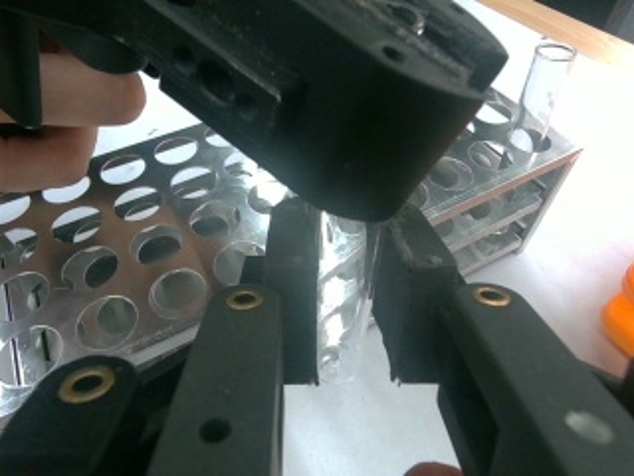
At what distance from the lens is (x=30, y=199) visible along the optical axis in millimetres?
169

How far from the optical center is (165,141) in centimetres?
19.3

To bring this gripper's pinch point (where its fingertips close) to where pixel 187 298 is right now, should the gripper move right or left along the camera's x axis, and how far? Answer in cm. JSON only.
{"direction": "left", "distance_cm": 5.0}

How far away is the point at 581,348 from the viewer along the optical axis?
207 mm

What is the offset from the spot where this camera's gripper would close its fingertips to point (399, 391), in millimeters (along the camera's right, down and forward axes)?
(30, 62, 81)

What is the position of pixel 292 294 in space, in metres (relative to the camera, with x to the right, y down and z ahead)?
(-0.005, 0.010, 0.079)

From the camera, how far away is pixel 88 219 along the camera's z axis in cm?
16.3

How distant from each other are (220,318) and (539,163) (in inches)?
6.50

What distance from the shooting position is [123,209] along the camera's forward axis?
16.6cm

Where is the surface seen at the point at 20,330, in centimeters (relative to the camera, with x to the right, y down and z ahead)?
(-9.4, 2.9, 13.4)

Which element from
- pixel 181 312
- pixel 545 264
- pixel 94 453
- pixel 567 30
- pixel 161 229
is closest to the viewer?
pixel 94 453

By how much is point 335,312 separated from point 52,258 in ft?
0.367

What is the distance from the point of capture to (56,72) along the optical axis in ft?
0.343

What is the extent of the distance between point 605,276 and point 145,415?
0.249 m

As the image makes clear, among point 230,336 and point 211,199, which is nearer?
point 230,336

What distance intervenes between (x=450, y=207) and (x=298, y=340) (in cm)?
10.8

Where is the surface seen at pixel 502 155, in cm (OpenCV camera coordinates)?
(7.9, -3.5, 18.6)

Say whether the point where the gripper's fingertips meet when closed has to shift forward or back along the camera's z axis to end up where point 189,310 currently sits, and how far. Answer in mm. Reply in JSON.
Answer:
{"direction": "forward", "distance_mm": 26}

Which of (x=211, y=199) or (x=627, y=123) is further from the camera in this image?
(x=627, y=123)

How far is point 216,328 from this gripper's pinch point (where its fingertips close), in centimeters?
5.2

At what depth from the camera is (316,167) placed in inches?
2.40

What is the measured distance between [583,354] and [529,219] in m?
0.069

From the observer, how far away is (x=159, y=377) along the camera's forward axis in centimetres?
6.6

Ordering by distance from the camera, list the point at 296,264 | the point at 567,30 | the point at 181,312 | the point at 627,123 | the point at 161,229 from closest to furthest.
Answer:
the point at 296,264
the point at 181,312
the point at 161,229
the point at 627,123
the point at 567,30

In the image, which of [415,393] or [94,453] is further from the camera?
[415,393]

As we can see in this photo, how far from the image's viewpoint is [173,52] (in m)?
0.057
